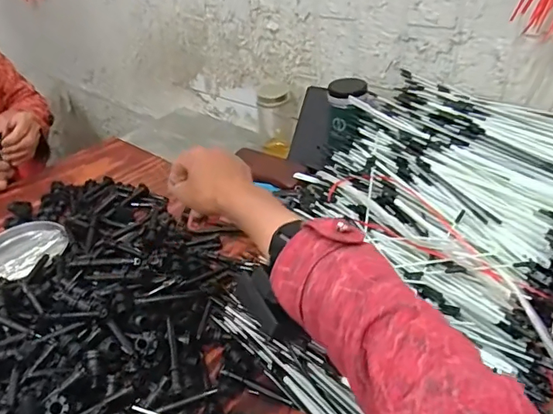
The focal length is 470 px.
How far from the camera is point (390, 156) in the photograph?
0.605 meters

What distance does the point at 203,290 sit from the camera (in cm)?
59.6

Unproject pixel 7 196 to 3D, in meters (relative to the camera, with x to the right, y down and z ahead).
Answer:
(-0.525, -0.020, 0.884)

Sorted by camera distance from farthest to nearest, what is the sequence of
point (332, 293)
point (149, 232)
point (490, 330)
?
point (149, 232) → point (490, 330) → point (332, 293)

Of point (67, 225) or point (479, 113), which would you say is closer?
point (479, 113)

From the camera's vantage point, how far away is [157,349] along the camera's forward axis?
51.7 cm

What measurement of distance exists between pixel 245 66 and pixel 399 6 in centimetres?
38.1

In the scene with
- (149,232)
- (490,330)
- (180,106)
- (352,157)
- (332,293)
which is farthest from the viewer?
(180,106)

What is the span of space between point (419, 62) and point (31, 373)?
67.6 cm

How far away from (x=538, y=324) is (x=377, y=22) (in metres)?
0.512

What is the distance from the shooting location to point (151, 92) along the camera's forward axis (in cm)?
129.6

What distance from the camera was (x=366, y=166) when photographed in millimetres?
596

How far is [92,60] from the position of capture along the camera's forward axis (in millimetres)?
1486

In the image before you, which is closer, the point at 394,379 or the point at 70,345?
the point at 394,379

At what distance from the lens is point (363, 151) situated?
2.027ft

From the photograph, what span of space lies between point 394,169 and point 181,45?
723mm

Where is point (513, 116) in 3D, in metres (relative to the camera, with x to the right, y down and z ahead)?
(0.312, -0.120, 0.631)

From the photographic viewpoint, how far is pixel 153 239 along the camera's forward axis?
679 millimetres

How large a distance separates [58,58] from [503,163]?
62.15 inches

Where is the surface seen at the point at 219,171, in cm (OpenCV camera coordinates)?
(-5.8, -3.7, 47.1)

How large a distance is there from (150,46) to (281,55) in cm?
46.0

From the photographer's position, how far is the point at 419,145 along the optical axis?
612mm
